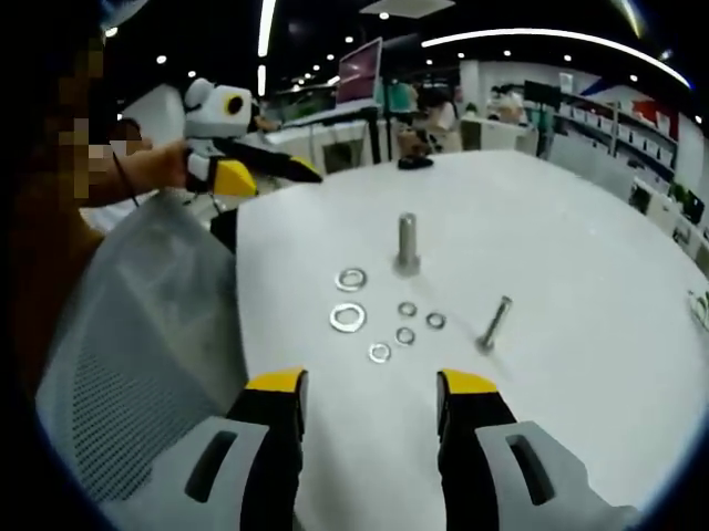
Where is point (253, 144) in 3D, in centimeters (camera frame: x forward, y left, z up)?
(24.0, 13.9, 15.7)

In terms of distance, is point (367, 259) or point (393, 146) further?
point (393, 146)

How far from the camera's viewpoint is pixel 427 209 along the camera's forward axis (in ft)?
1.247

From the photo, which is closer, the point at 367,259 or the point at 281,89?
the point at 367,259

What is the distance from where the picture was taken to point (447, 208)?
37.8cm

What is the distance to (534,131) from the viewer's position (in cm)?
215.6

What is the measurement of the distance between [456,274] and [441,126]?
1.918 metres

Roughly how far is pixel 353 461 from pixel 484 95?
182.52 inches

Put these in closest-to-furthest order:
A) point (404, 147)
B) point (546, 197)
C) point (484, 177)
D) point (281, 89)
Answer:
point (546, 197) < point (484, 177) < point (404, 147) < point (281, 89)

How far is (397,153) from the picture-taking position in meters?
2.076

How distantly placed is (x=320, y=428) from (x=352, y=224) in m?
0.291

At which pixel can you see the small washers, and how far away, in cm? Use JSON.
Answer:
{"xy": [407, 335], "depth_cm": 19.8}

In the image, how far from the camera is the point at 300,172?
0.244m

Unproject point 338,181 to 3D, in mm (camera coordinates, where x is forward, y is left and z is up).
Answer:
(534, 61, 211)

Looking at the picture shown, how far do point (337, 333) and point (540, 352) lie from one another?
0.627 ft

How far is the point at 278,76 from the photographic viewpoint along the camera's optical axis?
3090 mm

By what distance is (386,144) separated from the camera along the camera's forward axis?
1.963m

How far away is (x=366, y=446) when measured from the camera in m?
0.128
